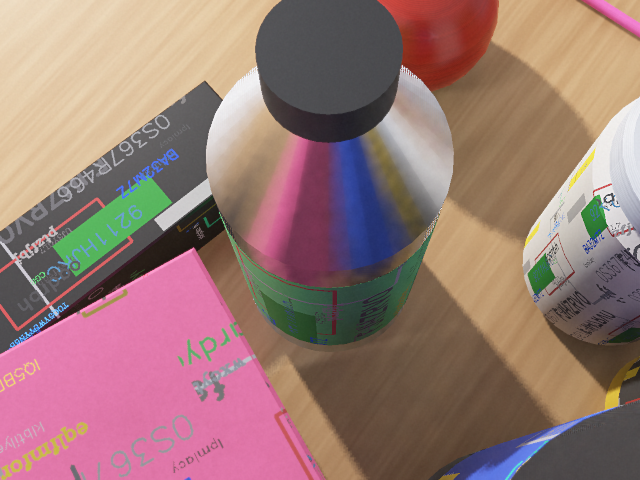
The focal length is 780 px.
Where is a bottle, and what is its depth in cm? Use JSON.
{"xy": [329, 172], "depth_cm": 17.7}
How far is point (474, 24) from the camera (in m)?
0.294
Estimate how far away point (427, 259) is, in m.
0.318
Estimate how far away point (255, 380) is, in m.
0.139
